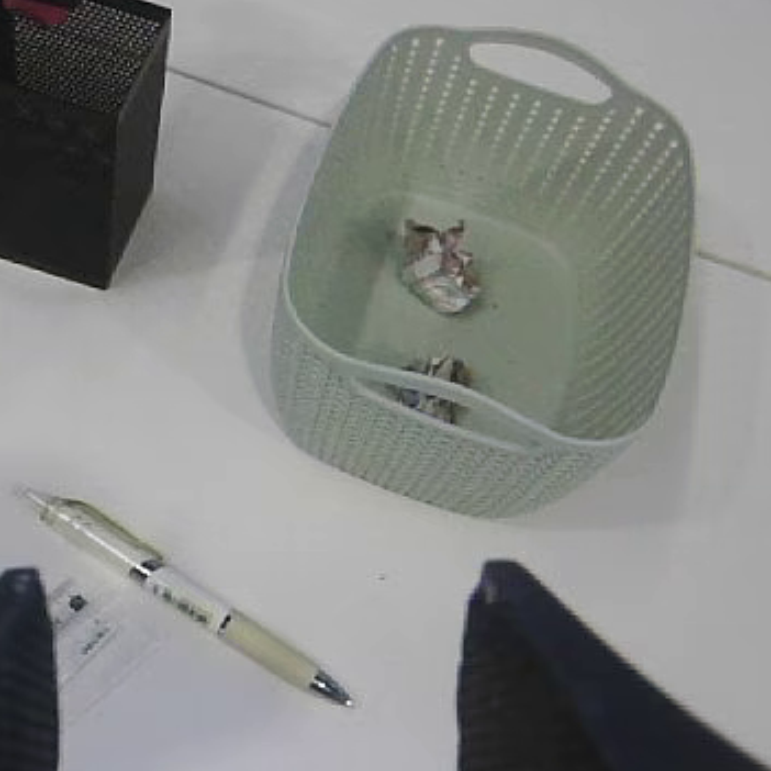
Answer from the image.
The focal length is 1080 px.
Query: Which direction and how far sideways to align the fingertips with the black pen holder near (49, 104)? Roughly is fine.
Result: 7cm to the left.
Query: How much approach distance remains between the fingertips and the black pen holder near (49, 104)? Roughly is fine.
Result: 32cm.
